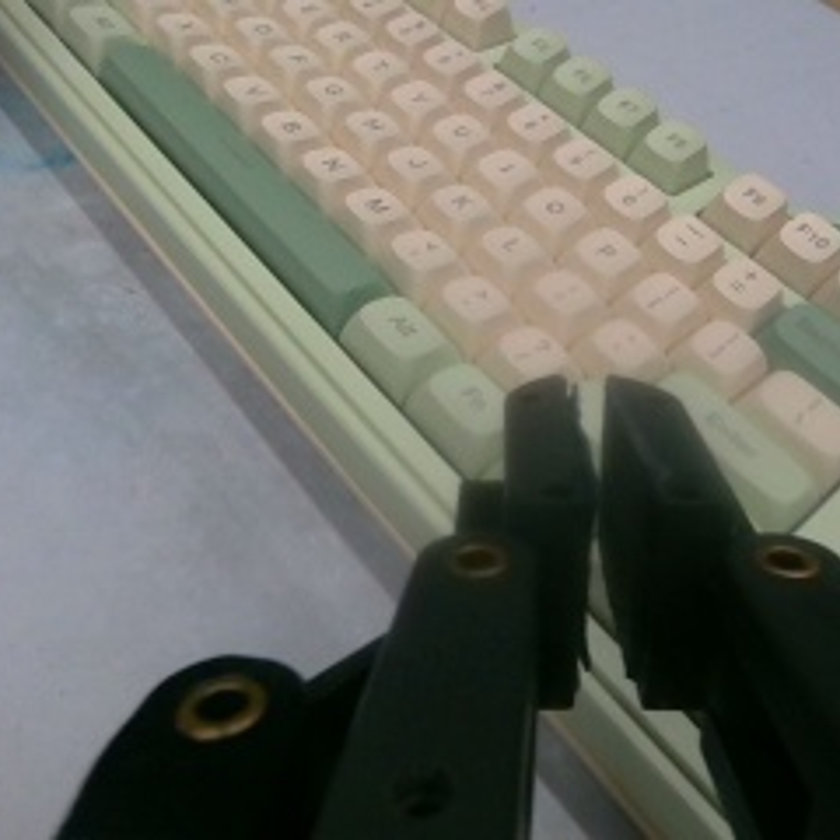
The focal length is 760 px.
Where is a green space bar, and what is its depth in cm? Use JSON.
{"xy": [330, 278], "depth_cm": 16.7}
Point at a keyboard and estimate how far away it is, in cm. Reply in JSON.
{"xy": [435, 211], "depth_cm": 18.7}
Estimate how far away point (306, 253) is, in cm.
17.0
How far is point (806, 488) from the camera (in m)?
0.152
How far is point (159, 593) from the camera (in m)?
0.145
